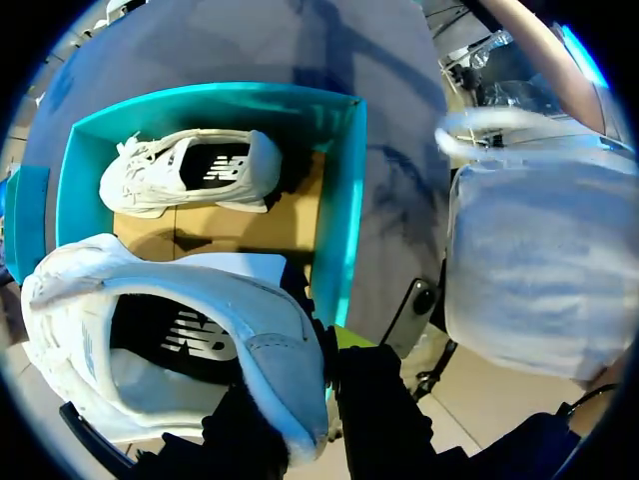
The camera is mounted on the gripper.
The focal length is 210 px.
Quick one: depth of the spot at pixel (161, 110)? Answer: 140 mm
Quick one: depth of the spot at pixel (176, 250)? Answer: 263 mm
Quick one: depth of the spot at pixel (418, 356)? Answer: 1334 mm
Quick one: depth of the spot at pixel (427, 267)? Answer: 338 mm
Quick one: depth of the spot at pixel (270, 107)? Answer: 165 mm
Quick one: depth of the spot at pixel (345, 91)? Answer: 276 mm
